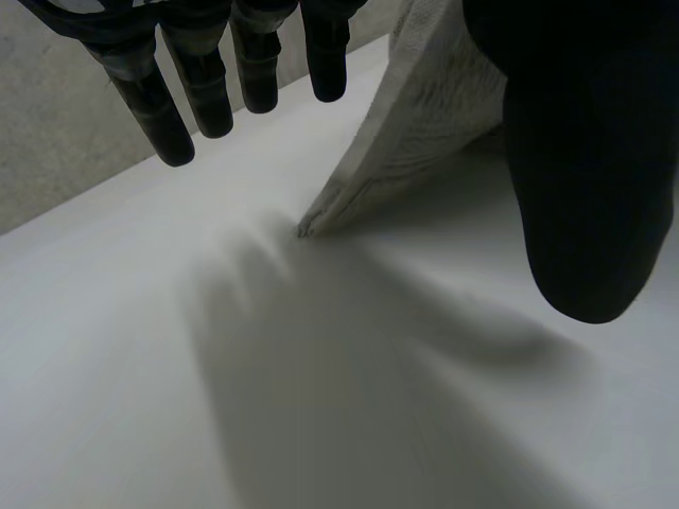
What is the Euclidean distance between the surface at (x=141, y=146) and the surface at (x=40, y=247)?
around 7.2 in
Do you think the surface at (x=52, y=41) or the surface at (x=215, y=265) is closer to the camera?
the surface at (x=215, y=265)
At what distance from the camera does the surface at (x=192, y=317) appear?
around 10.8 in
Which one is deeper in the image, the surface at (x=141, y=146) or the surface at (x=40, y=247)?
the surface at (x=141, y=146)
